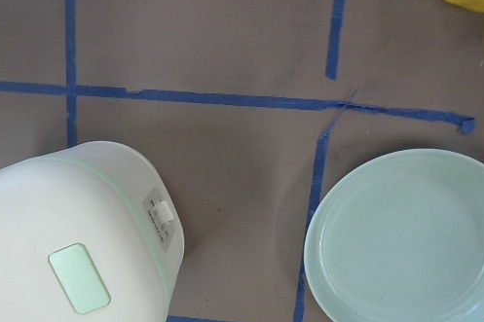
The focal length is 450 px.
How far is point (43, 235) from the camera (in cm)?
27.9
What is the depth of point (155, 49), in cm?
42.0
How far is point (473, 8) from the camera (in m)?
0.367
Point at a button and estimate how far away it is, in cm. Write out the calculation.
Position in the image: (71, 264)
Edge pixels: (64, 248), (95, 310)
Span in pixels = sqrt((95 - 64)**2 + (310 - 248)**2) = 69 px
Physical span ~ 4.4 cm
Distance = focal length * physical span / span in pixels = 450 * 4.4 / 69 = 28.7 cm
